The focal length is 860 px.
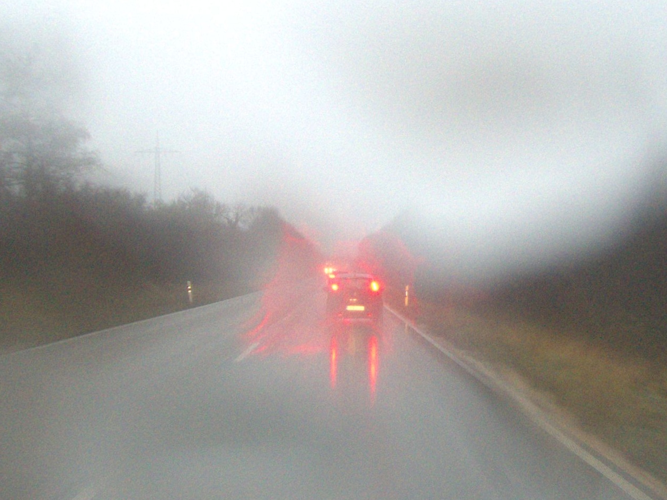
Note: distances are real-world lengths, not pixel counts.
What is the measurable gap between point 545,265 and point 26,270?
57.4 feet

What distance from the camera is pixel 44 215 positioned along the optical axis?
3232cm

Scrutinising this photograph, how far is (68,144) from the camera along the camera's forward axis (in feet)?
104

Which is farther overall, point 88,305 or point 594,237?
point 88,305

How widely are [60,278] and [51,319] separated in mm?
5517

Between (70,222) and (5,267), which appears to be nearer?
(5,267)

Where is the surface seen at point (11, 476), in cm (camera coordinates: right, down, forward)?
(-236, 159, 633)

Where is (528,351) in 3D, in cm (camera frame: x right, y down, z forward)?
(372, 186, 1616)

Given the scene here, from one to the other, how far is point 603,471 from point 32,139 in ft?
91.5

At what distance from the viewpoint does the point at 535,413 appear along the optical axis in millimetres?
9560

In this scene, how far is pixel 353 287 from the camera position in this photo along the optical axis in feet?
78.8

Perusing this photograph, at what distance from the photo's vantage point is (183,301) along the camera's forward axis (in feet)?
119

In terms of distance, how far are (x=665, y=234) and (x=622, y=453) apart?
1302 cm

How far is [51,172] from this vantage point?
31.6 meters

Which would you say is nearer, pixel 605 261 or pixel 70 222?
pixel 605 261

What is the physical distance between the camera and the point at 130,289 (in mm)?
38496

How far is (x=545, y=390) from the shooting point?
11.1 metres

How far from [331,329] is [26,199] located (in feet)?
47.1

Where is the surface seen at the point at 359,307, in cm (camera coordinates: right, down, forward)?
(74, 155, 2392)

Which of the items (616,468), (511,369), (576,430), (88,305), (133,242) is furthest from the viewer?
(133,242)

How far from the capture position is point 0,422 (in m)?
8.56

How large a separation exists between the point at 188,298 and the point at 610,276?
60.5 ft

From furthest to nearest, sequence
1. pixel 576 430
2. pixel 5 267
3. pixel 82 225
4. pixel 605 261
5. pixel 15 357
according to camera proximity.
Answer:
pixel 82 225 → pixel 5 267 → pixel 605 261 → pixel 15 357 → pixel 576 430
